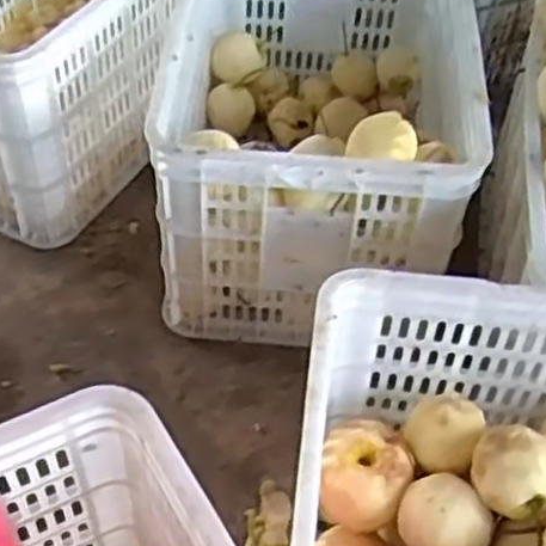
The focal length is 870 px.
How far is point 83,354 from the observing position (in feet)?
3.347

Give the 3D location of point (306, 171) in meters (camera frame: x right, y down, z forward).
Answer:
(0.034, -0.103, 0.882)

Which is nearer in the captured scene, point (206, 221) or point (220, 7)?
point (206, 221)

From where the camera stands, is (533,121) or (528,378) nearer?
(528,378)

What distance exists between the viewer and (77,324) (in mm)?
1054

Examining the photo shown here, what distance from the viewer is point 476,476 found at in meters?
0.760

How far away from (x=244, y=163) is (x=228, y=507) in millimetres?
368

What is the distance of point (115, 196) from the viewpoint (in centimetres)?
124.7

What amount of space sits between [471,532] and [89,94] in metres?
0.713

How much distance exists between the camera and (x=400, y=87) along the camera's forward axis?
1.276 meters

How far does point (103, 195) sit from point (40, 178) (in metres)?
0.133

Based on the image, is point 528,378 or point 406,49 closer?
point 528,378

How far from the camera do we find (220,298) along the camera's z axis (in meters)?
1.039

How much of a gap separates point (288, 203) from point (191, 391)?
0.847ft

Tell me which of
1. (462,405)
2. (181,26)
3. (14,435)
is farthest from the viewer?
(181,26)

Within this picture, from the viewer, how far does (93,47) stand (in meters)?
1.084

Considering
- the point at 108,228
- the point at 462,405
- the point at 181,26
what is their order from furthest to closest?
the point at 108,228, the point at 181,26, the point at 462,405

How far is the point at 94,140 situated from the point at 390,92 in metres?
0.443

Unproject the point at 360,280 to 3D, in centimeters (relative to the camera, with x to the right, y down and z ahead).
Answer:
(7.7, 0.7, 76.9)

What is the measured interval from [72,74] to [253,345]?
406 millimetres

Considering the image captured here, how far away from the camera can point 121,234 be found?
1204 millimetres

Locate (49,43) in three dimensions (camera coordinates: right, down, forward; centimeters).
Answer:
(-26.0, -26.6, 100.5)

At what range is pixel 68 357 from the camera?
1.014m
